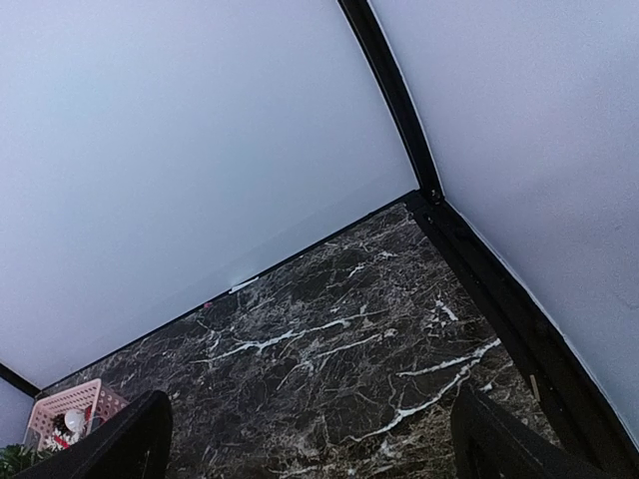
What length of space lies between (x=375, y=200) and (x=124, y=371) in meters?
0.591

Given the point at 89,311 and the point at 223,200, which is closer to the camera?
the point at 223,200

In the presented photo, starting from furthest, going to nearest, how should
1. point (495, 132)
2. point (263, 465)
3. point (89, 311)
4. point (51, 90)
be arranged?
point (89, 311) → point (51, 90) → point (263, 465) → point (495, 132)

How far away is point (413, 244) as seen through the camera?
467 mm

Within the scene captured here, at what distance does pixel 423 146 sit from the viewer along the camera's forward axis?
510 millimetres

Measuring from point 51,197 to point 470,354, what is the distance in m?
0.656

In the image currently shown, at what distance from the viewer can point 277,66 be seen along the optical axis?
0.431 m

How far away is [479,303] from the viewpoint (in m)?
0.356

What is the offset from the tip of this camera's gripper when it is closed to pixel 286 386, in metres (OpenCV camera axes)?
(-0.031, 0.132, 0.308)

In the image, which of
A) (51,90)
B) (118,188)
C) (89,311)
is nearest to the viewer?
(51,90)

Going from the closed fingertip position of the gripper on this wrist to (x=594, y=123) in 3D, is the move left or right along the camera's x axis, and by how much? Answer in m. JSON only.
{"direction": "right", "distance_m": 0.165}

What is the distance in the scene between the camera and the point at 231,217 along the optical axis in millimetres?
554

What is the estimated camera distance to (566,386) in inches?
9.69

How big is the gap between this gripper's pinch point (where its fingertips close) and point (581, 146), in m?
0.219

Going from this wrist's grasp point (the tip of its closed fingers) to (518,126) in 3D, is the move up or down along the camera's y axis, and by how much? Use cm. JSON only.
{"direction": "up", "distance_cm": 14.4}

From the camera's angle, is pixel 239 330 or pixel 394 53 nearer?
pixel 394 53

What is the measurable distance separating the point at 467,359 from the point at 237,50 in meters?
0.473

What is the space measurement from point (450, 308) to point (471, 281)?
1.82 inches

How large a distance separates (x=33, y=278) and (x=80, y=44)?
475mm

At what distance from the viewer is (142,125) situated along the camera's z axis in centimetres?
44.1

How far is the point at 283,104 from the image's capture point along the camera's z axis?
46.5cm

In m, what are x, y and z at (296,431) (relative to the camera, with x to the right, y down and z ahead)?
(-0.016, 0.219, 0.350)

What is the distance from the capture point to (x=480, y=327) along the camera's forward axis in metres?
0.332

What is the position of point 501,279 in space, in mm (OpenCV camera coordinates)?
(238, 49, 379)

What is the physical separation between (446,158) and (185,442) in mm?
548

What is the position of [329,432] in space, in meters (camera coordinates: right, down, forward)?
(0.021, 0.208, 0.331)

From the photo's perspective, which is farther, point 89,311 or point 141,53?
point 89,311
